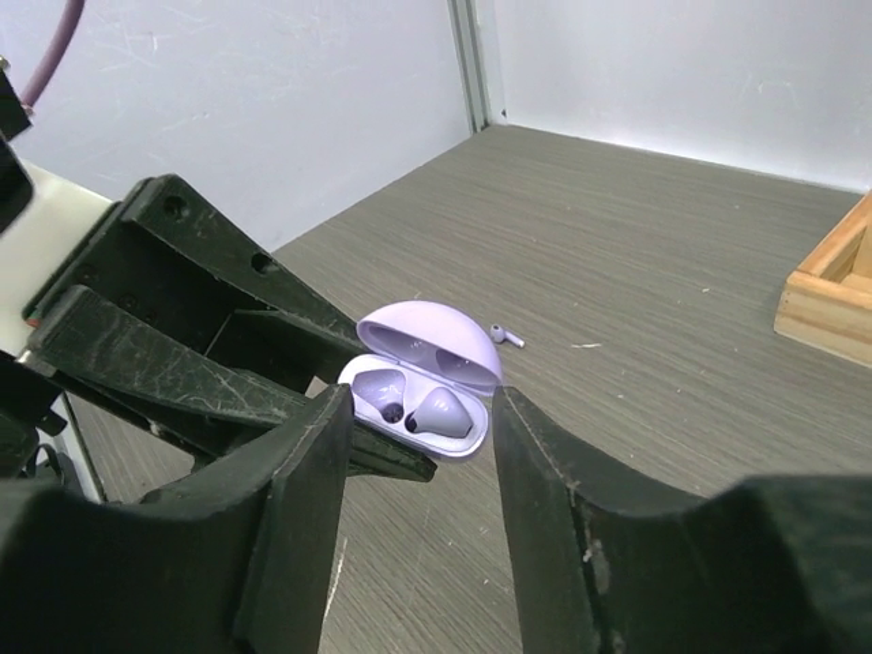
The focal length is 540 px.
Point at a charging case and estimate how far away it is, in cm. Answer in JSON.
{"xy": [423, 339], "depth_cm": 15.5}
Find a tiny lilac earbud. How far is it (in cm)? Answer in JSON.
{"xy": [504, 334], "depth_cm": 47.5}
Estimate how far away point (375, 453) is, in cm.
16.7
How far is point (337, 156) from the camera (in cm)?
77.2
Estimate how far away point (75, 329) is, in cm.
14.9
